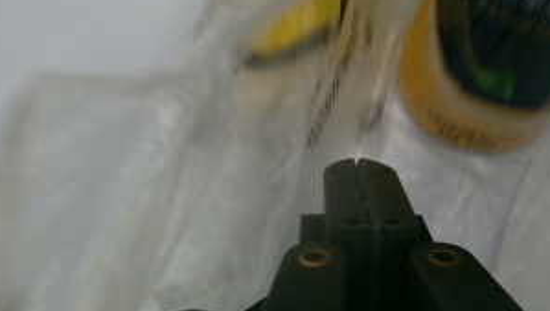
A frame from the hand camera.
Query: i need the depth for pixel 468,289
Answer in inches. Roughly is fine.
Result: Looks like 2 in.
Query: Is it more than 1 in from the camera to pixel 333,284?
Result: Yes.
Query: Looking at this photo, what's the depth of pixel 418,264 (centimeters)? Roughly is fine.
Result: Estimated at 7 cm.
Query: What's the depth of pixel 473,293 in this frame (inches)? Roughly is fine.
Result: Pixel 473,293 sits about 2 in away.
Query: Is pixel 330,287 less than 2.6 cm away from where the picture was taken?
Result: No.
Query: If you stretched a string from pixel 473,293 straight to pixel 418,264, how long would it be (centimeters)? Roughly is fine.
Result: Best guess: 1 cm.
